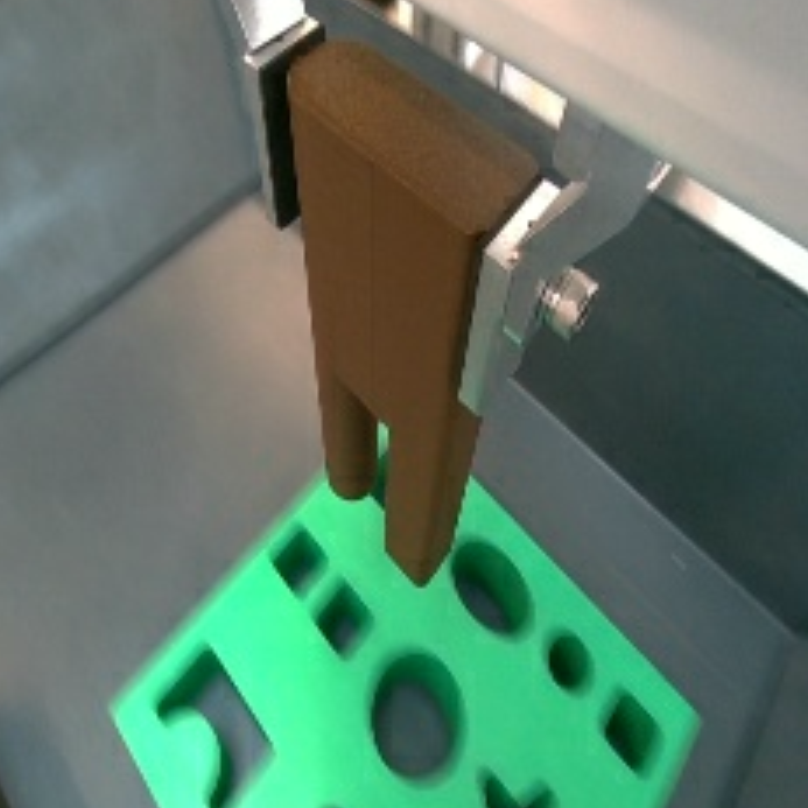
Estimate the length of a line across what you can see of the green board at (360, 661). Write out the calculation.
Physical size ≈ 29.2 cm
Endpoints: (152, 661), (645, 661)
Apparent size = 645 − 152 = 493 px
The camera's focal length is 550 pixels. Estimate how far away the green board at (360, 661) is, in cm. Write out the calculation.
Distance from the camera = focal length × physical size ÷ apparent size = 550 × 29.2 ÷ 493 = 32.6 cm
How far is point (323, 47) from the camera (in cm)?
13.7
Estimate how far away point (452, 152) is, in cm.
11.7
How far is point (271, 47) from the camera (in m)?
0.135
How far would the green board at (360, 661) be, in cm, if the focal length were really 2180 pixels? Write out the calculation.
Distance from the camera = focal length × physical size ÷ apparent size = 2180 × 29.2 ÷ 493 = 129.1 cm
